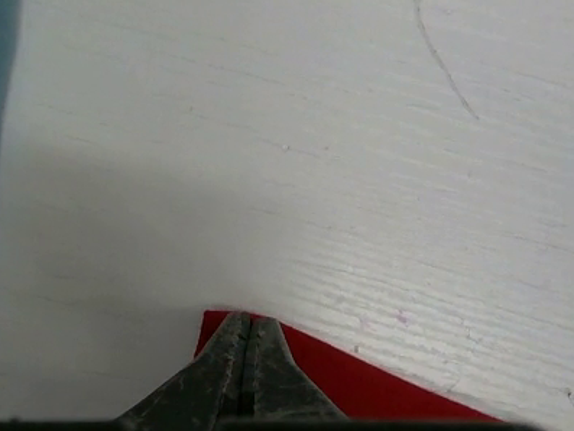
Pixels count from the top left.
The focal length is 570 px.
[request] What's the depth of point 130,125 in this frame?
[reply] The camera is 164 mm from point 130,125.
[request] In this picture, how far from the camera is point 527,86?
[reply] Roughly 173 mm.
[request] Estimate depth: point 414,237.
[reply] Depth: 165 mm.
